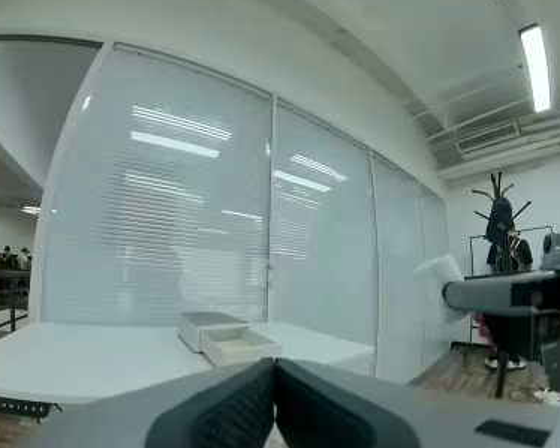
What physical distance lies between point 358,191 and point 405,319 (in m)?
1.294

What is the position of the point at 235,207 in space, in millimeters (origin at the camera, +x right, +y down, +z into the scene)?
(-228, -87, 1156)

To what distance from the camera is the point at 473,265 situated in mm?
2628

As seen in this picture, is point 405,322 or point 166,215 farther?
point 405,322

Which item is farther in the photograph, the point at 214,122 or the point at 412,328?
the point at 412,328

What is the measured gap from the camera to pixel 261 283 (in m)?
1.147

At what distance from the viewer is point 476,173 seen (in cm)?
301.1

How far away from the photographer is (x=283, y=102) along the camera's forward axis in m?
1.511

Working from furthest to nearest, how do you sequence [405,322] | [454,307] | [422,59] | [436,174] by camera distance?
[436,174], [422,59], [405,322], [454,307]

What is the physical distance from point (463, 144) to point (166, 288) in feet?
12.649

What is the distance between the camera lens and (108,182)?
828mm

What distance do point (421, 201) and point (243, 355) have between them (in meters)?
2.853

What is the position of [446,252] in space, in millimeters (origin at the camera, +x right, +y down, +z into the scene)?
(2466, 375, 2907)

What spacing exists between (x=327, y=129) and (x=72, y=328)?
6.431 ft

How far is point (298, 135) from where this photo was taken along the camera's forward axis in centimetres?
153.2

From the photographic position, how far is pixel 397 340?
1.766 metres

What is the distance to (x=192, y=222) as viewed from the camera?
1011 mm
